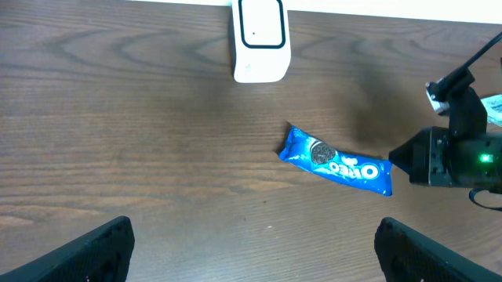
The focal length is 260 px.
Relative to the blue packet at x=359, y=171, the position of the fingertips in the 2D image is lower.
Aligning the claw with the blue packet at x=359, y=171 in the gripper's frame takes 168 mm to the right and 148 mm down.
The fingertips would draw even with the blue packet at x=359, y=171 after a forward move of 269 mm.
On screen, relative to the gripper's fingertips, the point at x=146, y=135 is higher.
